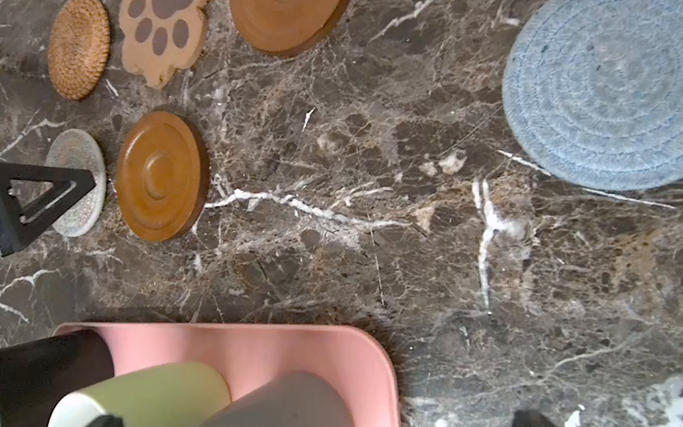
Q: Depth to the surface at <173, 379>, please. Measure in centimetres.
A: It's 28.1 centimetres away.
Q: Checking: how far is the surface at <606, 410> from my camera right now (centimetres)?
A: Somewhere near 21.8 centimetres.
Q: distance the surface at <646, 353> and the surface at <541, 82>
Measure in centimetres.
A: I get 14.2 centimetres.
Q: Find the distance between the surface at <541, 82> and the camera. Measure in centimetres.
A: Approximately 22.7 centimetres.
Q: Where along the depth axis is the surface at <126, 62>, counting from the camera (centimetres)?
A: Depth: 37.4 centimetres.
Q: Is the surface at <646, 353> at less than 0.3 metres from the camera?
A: yes
